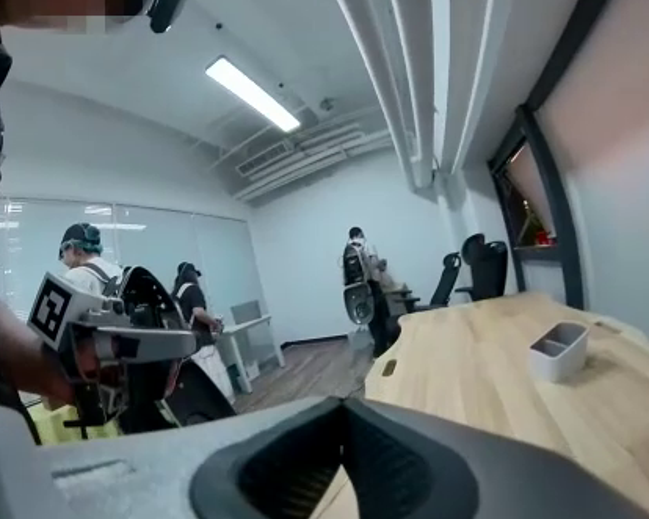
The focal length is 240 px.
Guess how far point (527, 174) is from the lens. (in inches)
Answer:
57 in
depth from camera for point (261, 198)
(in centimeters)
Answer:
424 cm
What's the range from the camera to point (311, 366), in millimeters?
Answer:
3059 mm
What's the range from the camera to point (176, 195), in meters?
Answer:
2.93 m
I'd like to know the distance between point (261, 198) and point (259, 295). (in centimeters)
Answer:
176 cm
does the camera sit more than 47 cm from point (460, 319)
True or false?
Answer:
True
